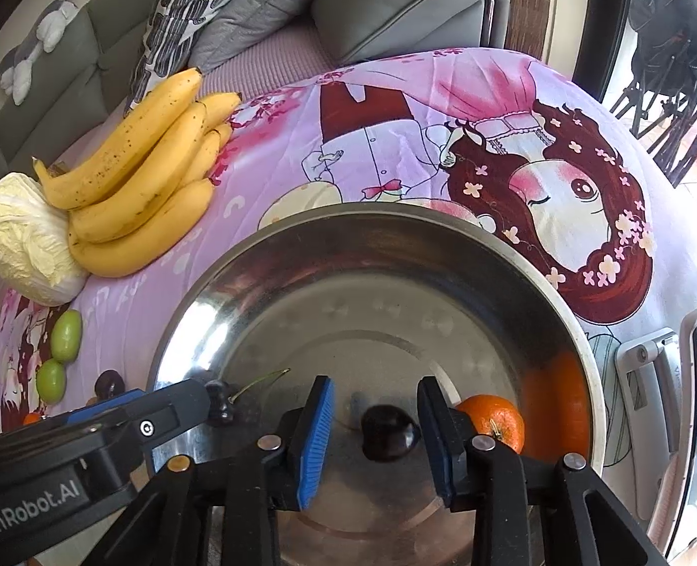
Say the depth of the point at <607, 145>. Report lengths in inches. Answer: Approximately 7.0 inches
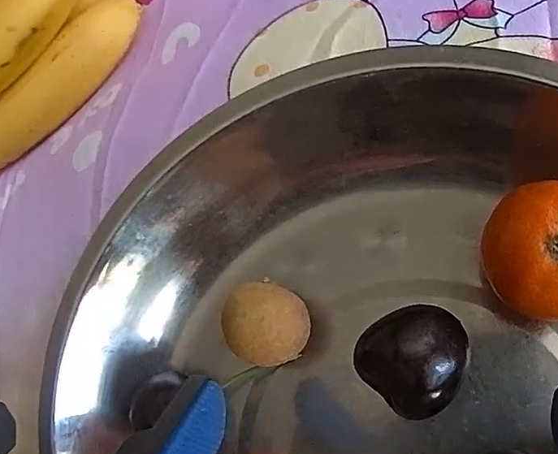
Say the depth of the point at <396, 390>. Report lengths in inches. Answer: Approximately 4.7 inches
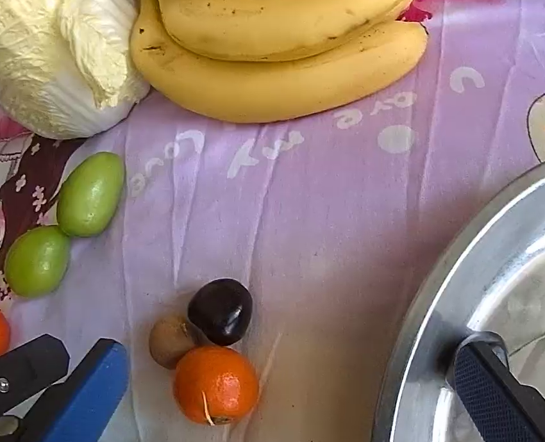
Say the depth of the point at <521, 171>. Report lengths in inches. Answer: Approximately 6.4 inches
